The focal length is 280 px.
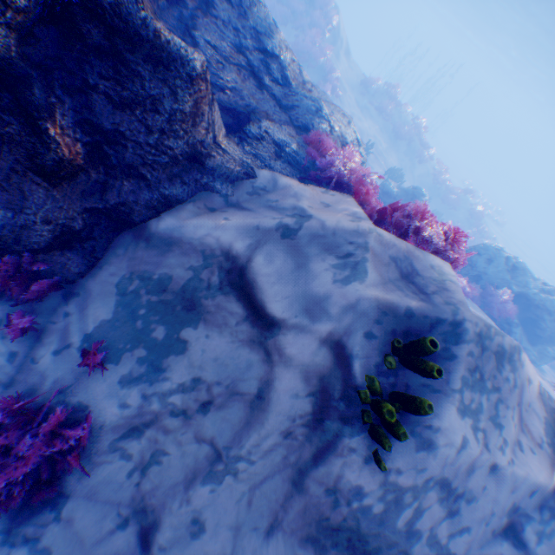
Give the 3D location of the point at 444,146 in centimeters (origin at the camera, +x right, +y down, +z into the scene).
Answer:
(3047, -2382, 5066)

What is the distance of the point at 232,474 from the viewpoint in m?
2.84

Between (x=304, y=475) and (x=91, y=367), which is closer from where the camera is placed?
(x=304, y=475)

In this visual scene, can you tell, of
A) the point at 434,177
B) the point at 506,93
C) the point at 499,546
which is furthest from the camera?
the point at 506,93

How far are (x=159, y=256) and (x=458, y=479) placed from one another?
4134mm

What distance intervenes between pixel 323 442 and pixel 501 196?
72115mm

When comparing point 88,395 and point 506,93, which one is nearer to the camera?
point 88,395

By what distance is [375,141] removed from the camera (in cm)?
1883

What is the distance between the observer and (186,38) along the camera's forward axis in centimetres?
452

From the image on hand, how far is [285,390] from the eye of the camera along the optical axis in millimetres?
2924

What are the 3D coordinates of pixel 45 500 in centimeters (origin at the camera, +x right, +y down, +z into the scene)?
(-240, 231, 287)

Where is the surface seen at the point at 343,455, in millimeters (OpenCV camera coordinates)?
(662, 1779, 2770)

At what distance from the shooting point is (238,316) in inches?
125

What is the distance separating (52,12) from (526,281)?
15.3 m

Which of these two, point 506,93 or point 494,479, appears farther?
point 506,93

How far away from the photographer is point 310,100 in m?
5.40

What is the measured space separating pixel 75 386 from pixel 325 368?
2812 mm

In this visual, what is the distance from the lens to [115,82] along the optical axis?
289cm

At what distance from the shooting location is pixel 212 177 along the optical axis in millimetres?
3967

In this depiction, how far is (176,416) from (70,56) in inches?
146

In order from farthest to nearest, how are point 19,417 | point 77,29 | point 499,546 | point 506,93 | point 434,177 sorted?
point 506,93 → point 434,177 → point 499,546 → point 19,417 → point 77,29

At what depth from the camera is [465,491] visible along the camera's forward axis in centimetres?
284

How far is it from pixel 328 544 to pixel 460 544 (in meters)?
1.42
